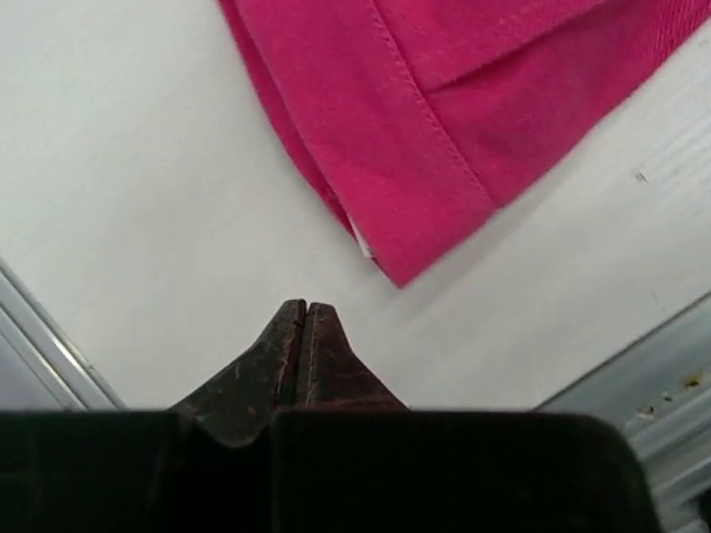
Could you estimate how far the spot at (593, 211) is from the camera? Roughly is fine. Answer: Depth: 20 centimetres.
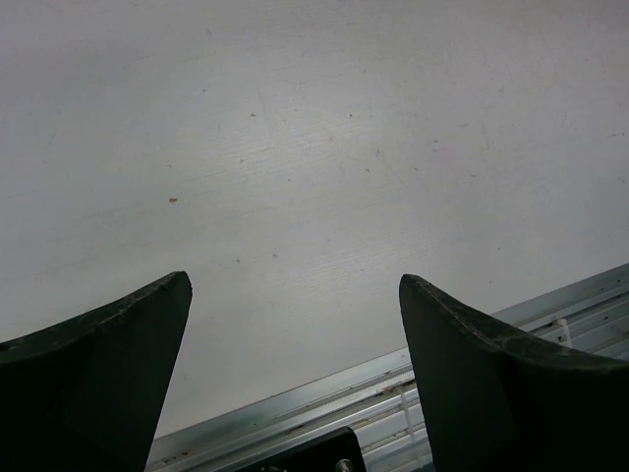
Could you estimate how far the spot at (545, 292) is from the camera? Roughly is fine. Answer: Depth: 44 centimetres.
